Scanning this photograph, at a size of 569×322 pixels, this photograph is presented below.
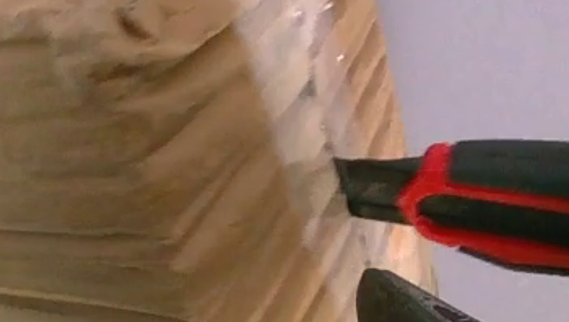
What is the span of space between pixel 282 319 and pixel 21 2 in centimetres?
8.1

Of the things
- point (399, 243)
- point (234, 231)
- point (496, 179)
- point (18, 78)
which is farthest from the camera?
point (399, 243)

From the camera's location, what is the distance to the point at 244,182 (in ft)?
0.435

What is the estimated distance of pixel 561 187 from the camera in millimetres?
152

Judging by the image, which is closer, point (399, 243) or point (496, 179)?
point (496, 179)

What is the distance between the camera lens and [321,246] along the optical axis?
16.1 centimetres

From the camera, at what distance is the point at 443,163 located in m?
0.162

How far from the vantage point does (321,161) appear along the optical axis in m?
0.162

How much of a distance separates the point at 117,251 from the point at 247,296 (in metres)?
0.028

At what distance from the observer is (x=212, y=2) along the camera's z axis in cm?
12.2

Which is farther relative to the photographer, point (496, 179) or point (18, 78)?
point (496, 179)

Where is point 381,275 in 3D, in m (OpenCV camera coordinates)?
(0.019, 0.023, 0.144)

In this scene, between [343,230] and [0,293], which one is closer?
[0,293]

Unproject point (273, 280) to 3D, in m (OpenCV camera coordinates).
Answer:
(-0.003, 0.024, 0.143)

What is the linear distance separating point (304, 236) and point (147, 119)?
5.6 centimetres

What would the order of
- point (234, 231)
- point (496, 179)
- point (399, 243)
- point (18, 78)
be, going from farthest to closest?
1. point (399, 243)
2. point (496, 179)
3. point (234, 231)
4. point (18, 78)

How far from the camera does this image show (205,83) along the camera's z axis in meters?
0.119

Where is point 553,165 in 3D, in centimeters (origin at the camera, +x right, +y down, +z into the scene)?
(5.3, 0.1, 15.3)

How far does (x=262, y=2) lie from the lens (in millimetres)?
140

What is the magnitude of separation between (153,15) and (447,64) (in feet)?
2.681

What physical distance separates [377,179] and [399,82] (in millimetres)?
763

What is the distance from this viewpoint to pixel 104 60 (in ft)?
0.340
